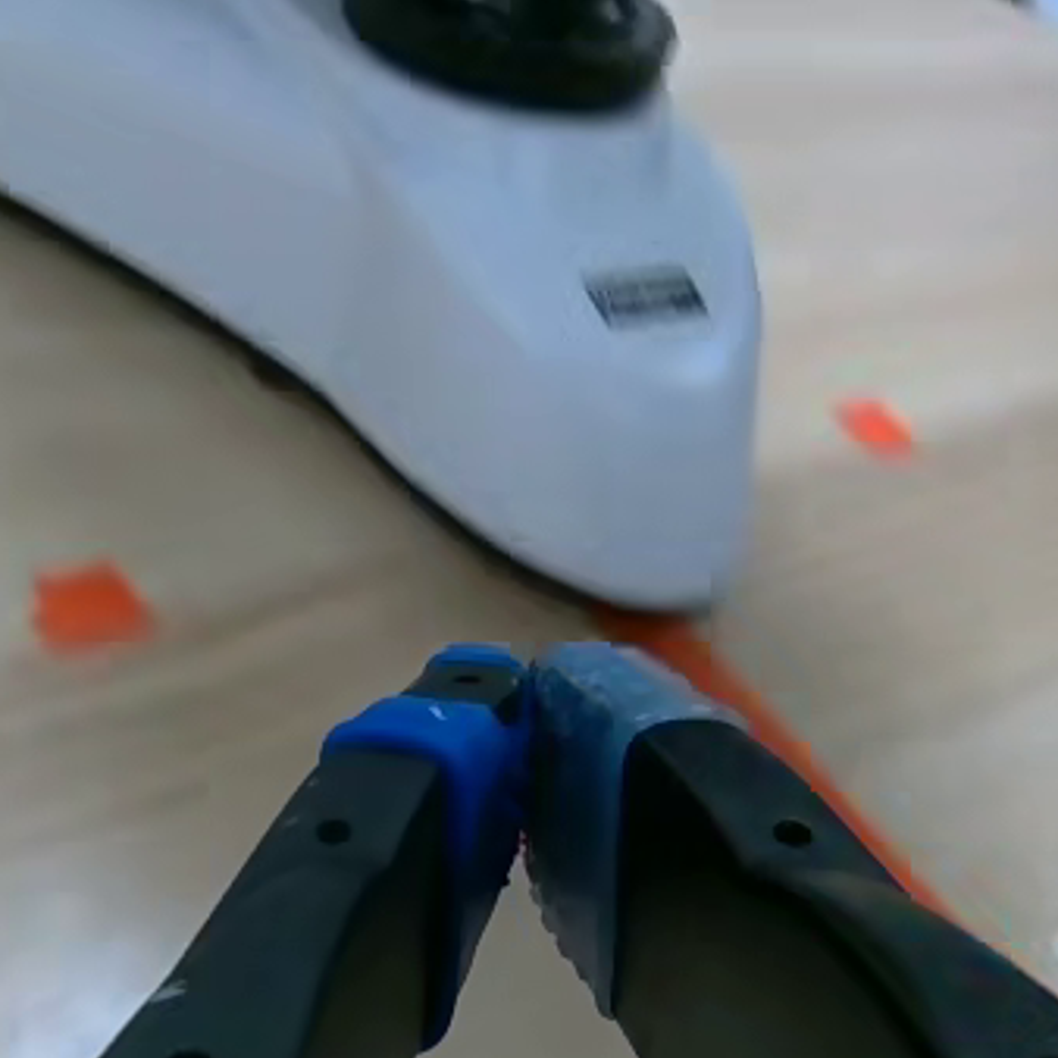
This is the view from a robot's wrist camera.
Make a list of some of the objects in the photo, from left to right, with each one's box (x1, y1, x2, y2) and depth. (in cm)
orange tape piece: [34, 560, 153, 654]; 22.0 cm
orange tape piece: [595, 610, 952, 920]; 24.9 cm
orange tape piece: [836, 398, 917, 460]; 32.7 cm

